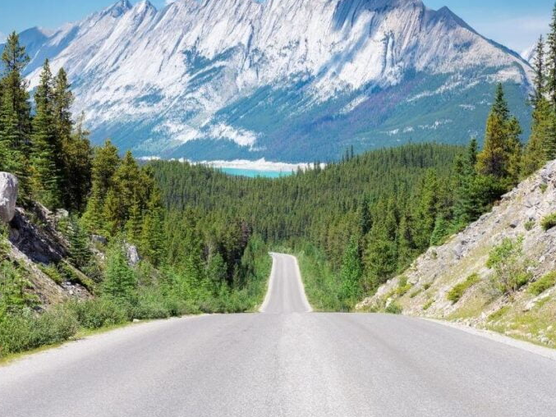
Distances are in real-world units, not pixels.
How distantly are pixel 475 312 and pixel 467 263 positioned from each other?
655 inches

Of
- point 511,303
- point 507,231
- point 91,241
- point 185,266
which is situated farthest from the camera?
point 185,266

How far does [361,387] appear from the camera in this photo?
11.0m

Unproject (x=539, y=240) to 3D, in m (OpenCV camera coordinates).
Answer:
(13.93, 1.73, 33.94)

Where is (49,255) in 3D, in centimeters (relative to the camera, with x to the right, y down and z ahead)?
(-1304, 269, 3701)

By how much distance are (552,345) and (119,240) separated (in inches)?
1468

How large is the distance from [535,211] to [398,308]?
12280 mm

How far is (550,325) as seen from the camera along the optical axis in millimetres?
21041

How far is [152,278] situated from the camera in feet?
198

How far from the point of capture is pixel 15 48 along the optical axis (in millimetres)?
68577

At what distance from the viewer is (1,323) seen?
17070 mm

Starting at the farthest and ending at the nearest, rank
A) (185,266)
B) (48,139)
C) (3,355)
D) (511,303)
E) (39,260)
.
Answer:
1. (185,266)
2. (48,139)
3. (39,260)
4. (511,303)
5. (3,355)

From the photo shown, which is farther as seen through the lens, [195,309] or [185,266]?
[185,266]

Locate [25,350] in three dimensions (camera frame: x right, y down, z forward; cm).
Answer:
(-634, 355, 1630)

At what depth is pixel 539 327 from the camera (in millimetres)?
21392

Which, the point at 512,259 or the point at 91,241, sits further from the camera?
the point at 91,241

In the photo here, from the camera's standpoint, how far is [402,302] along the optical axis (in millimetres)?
52157

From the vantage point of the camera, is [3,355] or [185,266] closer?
[3,355]

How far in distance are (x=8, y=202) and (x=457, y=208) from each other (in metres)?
58.0

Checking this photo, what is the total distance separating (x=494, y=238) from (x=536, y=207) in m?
5.02

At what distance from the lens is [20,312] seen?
68.8ft

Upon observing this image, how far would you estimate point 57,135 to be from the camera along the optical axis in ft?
228

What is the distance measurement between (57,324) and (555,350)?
13.6 meters
